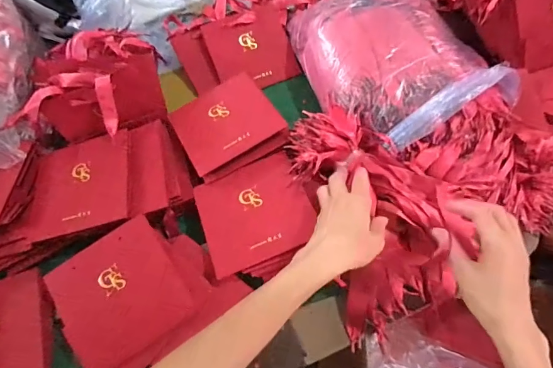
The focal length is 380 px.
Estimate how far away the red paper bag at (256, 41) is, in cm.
68.1
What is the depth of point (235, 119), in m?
0.55
